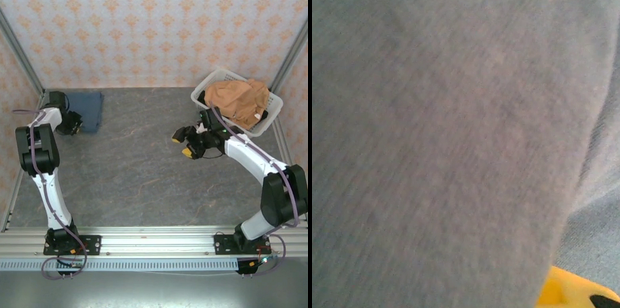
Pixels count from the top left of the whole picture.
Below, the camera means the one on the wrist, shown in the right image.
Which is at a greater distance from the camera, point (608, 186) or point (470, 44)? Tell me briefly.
As for point (608, 186) and point (470, 44), the farther away is point (608, 186).
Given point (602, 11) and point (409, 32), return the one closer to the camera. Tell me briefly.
Of point (409, 32) and point (602, 11), the one nearer the lens is point (409, 32).
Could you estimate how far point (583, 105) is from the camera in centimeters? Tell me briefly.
In this image, the depth of point (583, 105) is roughly 10.8 cm.
